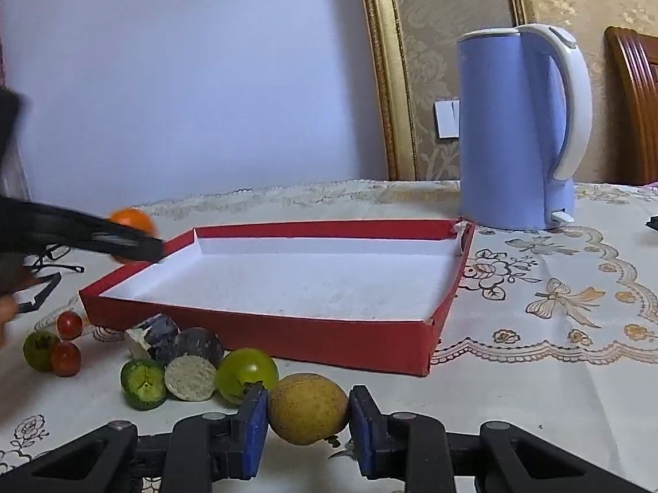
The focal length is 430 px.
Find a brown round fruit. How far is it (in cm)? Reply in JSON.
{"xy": [308, 407], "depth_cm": 12.7}
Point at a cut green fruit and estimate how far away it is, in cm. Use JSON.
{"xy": [144, 383], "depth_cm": 24.5}
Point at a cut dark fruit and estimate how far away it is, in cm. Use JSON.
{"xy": [192, 377], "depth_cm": 24.6}
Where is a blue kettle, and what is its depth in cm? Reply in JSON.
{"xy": [520, 129], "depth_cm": 40.4}
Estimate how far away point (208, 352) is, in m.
0.252
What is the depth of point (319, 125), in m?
1.084
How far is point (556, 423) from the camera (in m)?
0.182
